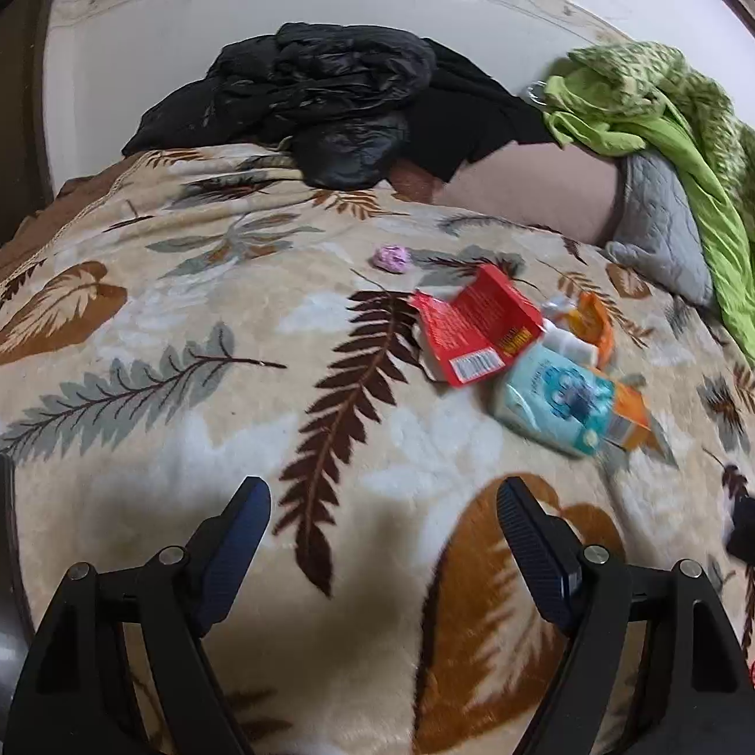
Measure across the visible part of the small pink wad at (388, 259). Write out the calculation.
Actual span ~ 3.7 cm
Endpoints: (370, 259), (411, 259)
Span in pixels = 411 - 370 = 41 px
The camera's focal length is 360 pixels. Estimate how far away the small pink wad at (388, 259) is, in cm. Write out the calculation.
Distance = focal length * actual span / span in pixels = 360 * 3.7 / 41 = 32.5 cm
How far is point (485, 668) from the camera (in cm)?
11.4
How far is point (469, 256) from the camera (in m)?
0.378
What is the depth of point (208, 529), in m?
0.082
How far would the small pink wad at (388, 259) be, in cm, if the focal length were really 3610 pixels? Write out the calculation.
Distance = focal length * actual span / span in pixels = 3610 * 3.7 / 41 = 325.8 cm
